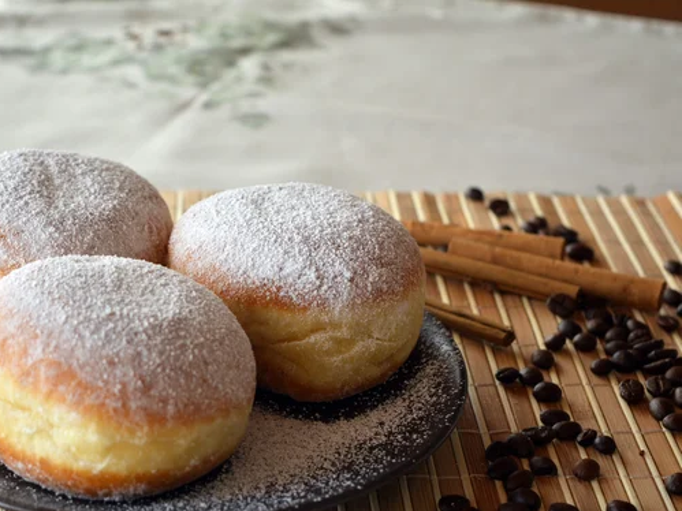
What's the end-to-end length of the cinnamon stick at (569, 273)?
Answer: I make the cinnamon stick at (569, 273) about 8 cm.
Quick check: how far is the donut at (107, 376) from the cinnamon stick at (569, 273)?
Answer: 23 cm
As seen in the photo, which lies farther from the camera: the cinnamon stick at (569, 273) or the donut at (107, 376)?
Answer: The more distant is the cinnamon stick.
